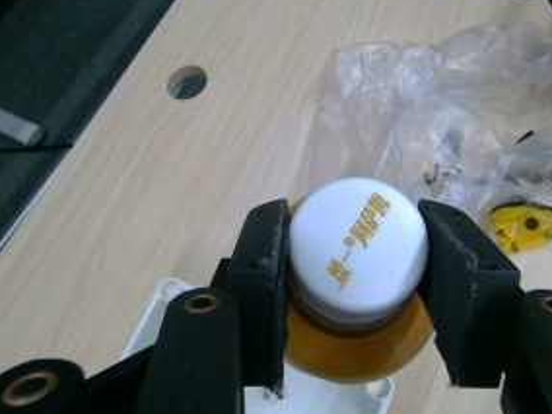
Comparing the spot at <170, 286> with the spot at <411, 6>, the object at greater depth is the spot at <411, 6>.
The spot at <203, 69> and the spot at <331, 346> are 47 cm apart.
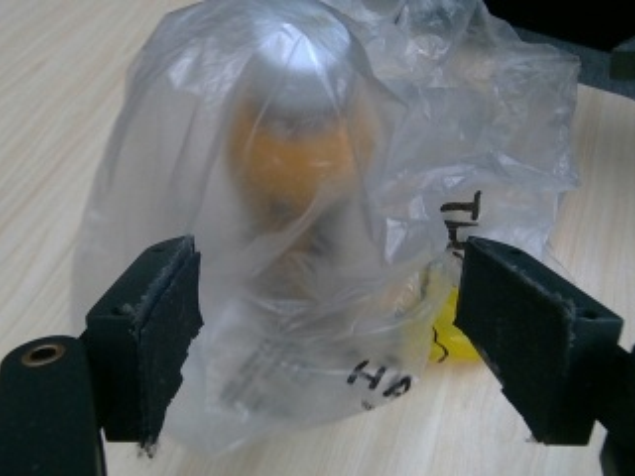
Comparing the spot at <411, 427> with the spot at <622, 272>, the object at greater depth is the spot at <622, 272>.
The spot at <493, 108> and the spot at <411, 427> are 20 cm apart.
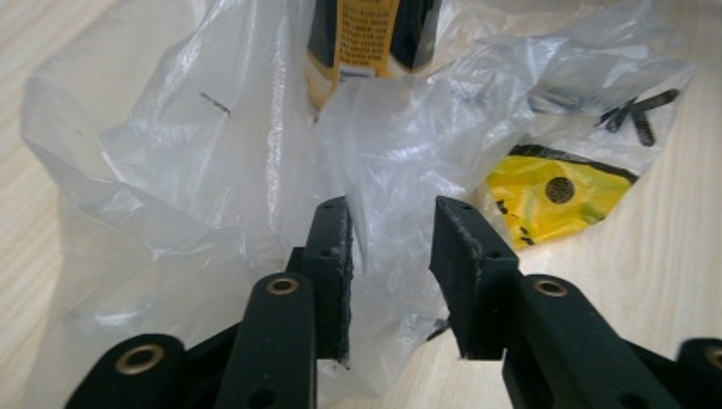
Comparing the spot at <70, 312> with the spot at <332, 339>, the object at greater depth is the spot at <70, 312>.
The spot at <605, 43> and the spot at <26, 63> are 29 cm apart.
